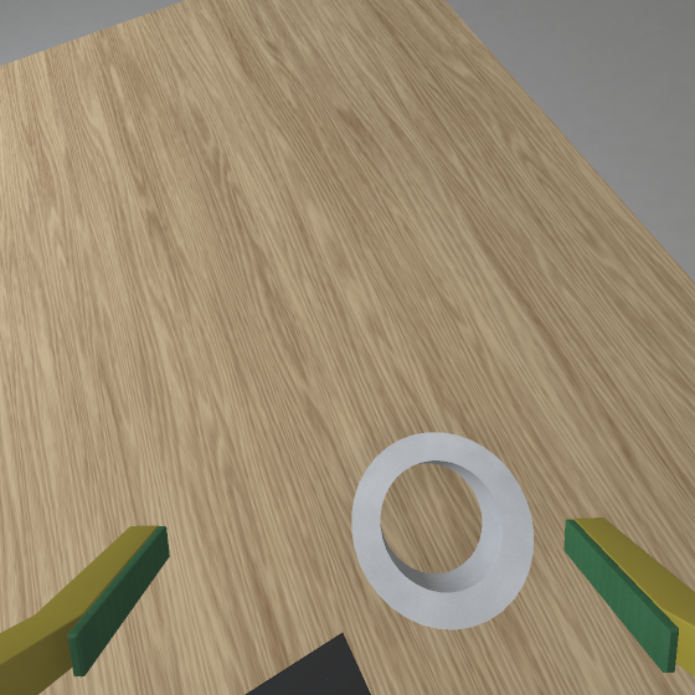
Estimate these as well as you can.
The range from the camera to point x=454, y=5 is 72 in.
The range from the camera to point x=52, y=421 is 13 in.
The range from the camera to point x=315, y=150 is 16 in.
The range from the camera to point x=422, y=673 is 10 in.
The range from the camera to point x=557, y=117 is 61 in.
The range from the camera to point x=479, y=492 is 11 in.
